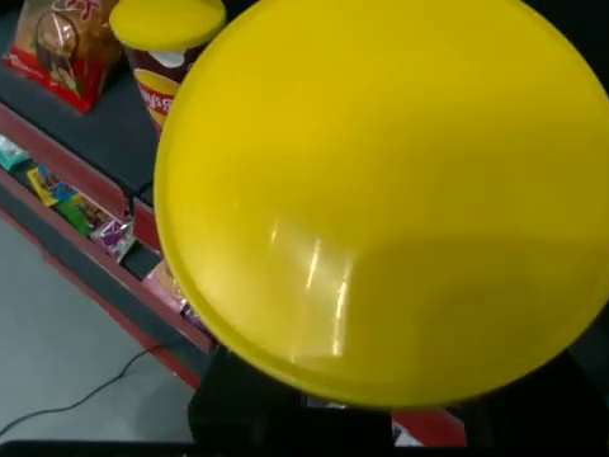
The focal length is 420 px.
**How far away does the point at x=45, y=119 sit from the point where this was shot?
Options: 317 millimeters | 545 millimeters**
545 millimeters

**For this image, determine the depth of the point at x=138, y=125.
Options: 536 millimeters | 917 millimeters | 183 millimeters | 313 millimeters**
536 millimeters

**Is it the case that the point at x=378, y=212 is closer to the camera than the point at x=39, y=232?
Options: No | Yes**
Yes

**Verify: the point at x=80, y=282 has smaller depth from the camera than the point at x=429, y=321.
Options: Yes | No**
No

